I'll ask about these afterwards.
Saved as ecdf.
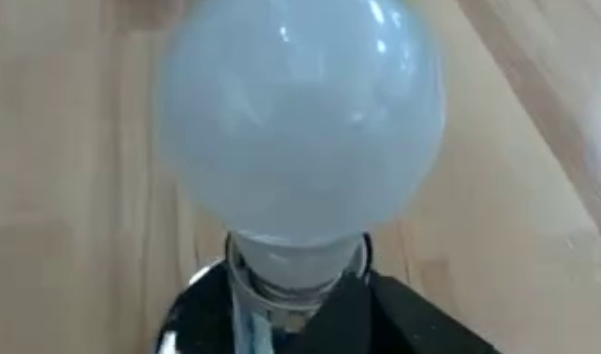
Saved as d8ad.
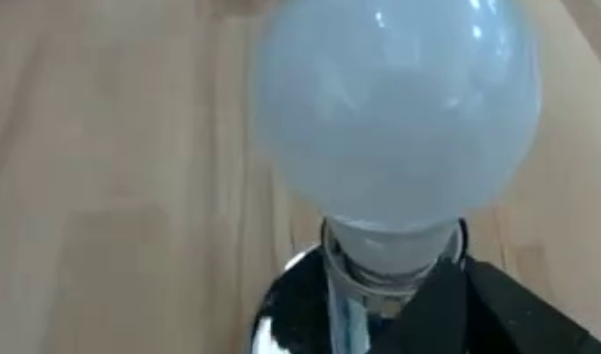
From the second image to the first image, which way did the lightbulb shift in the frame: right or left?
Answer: Left
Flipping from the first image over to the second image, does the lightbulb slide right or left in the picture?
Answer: Right
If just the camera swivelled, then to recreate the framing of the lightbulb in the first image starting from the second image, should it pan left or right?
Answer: Right
